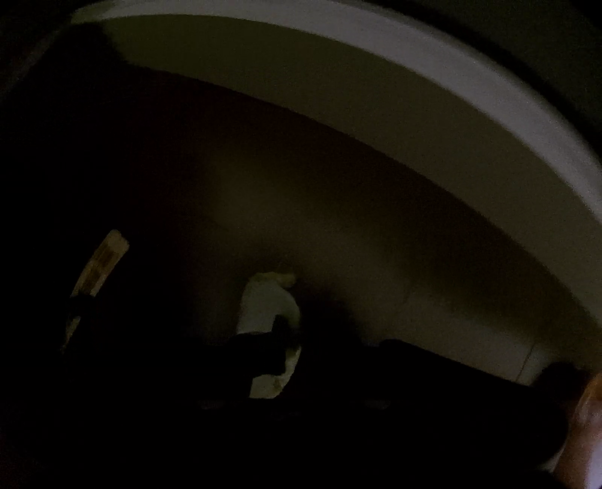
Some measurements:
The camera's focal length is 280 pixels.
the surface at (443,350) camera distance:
22.7 cm
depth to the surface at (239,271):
22.4 cm
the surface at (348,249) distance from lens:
23.3 cm
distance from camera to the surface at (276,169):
23.7 cm
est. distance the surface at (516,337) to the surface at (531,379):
7.0 cm
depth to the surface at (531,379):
22.8 cm
